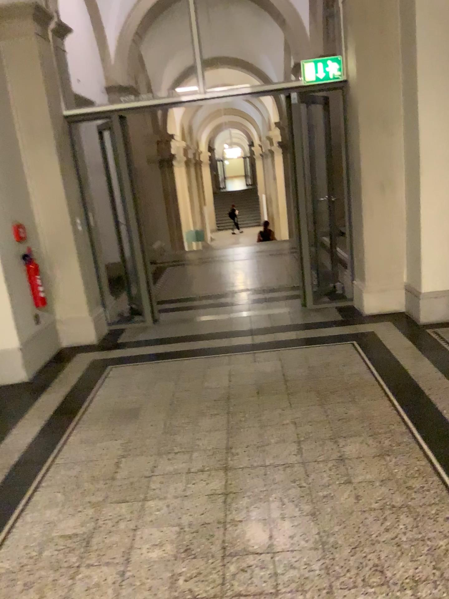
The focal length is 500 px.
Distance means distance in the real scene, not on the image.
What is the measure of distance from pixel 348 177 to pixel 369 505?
3271mm

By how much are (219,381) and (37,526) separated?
1692 mm

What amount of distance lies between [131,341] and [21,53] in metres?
2.69

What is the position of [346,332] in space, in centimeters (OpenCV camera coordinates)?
(108, 35, 439)

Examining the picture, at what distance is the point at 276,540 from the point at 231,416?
3.72ft

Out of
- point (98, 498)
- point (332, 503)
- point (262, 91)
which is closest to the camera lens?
point (332, 503)

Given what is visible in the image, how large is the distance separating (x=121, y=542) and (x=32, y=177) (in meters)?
3.38

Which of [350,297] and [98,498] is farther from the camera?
[350,297]

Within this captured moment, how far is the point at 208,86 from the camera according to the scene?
4766mm

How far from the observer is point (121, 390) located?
3.74 m

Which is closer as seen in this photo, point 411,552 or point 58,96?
point 411,552

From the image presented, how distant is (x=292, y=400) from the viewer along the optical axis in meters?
3.29

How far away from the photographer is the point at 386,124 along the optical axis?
4344mm

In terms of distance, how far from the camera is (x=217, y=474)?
8.40 ft

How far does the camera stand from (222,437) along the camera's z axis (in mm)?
2918

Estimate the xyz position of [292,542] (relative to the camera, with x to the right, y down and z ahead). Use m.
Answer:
(0.28, 1.02, 2.04)

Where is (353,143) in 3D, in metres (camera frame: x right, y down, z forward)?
(1.19, -1.38, 4.58)

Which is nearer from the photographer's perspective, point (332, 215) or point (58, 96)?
point (58, 96)

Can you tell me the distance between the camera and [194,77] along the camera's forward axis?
472 cm

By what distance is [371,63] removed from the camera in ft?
14.0

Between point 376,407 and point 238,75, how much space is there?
3443mm

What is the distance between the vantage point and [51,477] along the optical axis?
2.71 meters

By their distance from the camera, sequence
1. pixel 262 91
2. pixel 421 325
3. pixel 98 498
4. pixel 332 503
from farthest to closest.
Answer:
1. pixel 262 91
2. pixel 421 325
3. pixel 98 498
4. pixel 332 503
